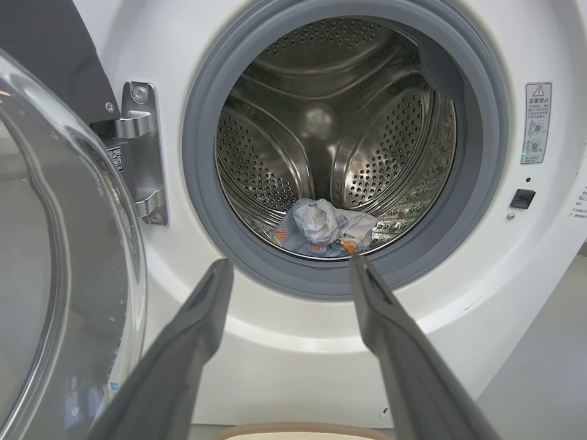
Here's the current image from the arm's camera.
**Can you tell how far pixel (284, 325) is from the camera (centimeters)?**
40.6

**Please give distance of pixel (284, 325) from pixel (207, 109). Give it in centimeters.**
28.3

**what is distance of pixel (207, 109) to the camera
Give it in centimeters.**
27.2

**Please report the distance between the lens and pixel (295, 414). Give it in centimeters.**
47.9

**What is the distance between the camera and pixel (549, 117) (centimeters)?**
28.3

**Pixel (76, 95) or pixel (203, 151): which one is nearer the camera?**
pixel (76, 95)

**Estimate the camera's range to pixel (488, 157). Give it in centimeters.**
30.2

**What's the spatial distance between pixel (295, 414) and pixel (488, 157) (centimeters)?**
45.5

